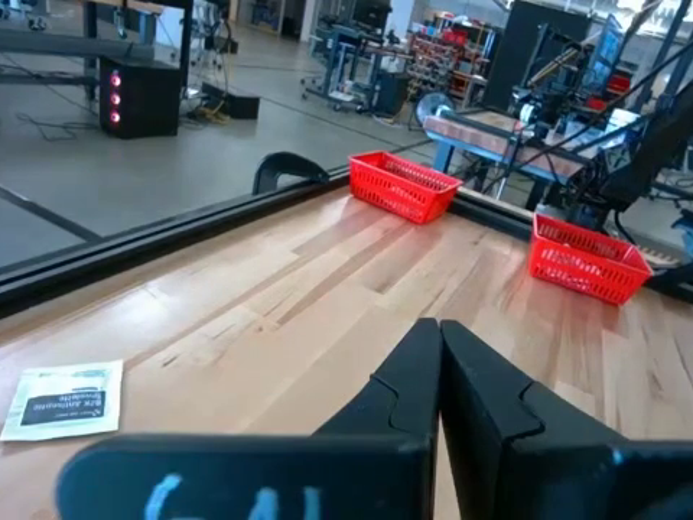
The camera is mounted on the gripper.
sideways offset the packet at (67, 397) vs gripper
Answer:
Something like 206 millimeters left.
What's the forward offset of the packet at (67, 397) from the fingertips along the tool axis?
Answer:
Something like 129 millimeters.
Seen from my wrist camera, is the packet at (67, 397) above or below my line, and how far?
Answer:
Go 110 millimeters down.
